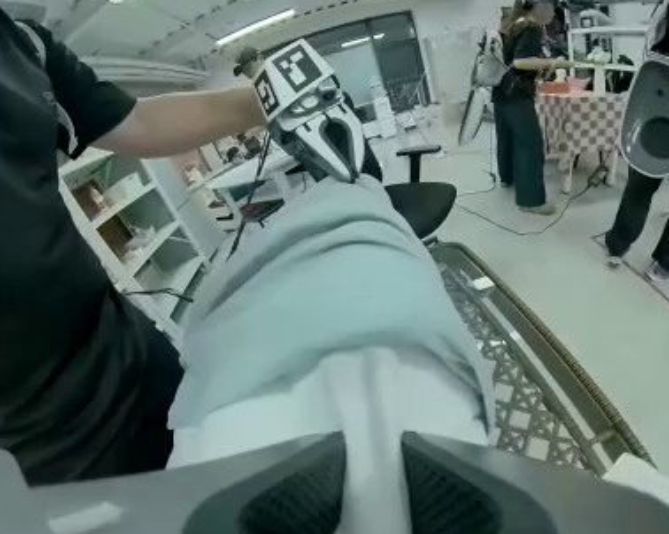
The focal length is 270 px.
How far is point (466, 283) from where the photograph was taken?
0.461 meters

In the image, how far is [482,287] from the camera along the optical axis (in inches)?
17.06

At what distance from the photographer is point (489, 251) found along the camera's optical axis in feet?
4.940

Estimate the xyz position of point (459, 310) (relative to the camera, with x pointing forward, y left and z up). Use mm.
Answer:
(422, -214, -72)

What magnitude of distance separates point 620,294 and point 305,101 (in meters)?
1.571

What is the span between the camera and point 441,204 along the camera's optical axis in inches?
45.71

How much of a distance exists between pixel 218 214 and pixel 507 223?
3283mm

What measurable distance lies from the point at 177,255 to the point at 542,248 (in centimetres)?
323.8

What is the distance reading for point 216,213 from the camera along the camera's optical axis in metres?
3.440

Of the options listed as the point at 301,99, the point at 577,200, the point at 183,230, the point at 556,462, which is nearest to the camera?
the point at 556,462

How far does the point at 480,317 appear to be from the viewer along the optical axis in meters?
0.390

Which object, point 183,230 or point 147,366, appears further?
point 183,230

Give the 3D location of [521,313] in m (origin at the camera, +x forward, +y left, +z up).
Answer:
(0.347, -0.288, -0.067)

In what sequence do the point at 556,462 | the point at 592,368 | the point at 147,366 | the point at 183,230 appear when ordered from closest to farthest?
1. the point at 556,462
2. the point at 147,366
3. the point at 592,368
4. the point at 183,230

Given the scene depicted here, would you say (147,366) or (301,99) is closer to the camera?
(301,99)

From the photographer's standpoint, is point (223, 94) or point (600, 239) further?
point (600, 239)

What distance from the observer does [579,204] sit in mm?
1556

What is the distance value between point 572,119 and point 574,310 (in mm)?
1494

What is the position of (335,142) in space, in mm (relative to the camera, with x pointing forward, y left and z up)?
(389, 2, 187)

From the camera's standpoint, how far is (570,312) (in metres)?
0.949

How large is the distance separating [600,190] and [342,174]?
2596 millimetres

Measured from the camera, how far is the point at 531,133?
4.890ft

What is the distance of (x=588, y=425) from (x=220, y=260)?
310.5 cm
